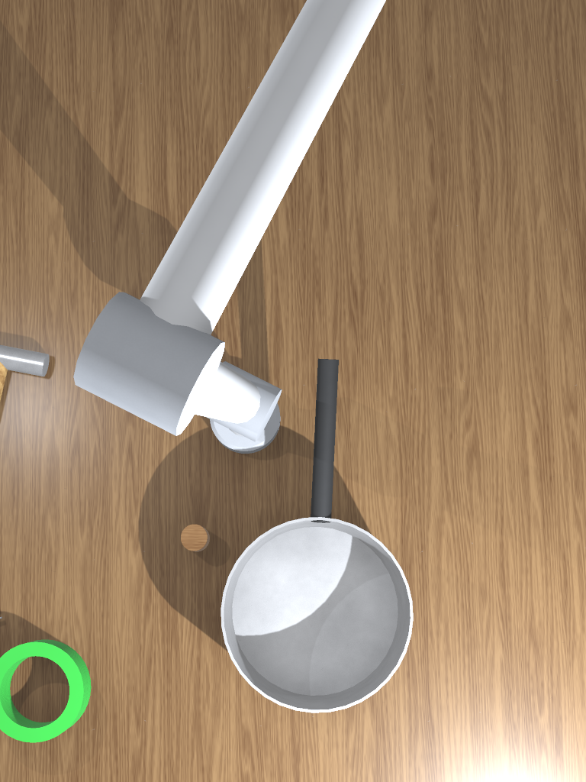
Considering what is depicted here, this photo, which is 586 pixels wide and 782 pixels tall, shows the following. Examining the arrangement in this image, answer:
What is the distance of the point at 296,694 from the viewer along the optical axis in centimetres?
131.2

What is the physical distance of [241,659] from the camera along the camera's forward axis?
4.182 feet

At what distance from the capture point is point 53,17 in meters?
1.45

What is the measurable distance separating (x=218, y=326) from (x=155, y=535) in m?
0.25

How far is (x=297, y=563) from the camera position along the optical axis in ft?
4.41

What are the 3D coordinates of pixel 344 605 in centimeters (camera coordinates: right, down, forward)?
(5.8, 24.3, 133.6)

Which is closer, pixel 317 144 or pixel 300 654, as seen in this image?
pixel 300 654

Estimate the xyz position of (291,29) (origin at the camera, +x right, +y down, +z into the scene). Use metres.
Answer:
(-0.001, -0.234, 0.764)

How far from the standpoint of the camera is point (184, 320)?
0.67m

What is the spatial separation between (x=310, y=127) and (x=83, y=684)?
0.77m

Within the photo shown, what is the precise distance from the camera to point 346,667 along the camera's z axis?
132.5 centimetres

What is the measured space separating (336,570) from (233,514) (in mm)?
134

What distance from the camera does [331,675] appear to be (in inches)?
52.13

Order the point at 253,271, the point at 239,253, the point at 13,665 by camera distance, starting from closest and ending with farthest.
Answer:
the point at 239,253
the point at 13,665
the point at 253,271

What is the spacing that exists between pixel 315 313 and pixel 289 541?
0.879 feet

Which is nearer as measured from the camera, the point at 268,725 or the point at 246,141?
the point at 246,141

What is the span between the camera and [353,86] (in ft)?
4.70
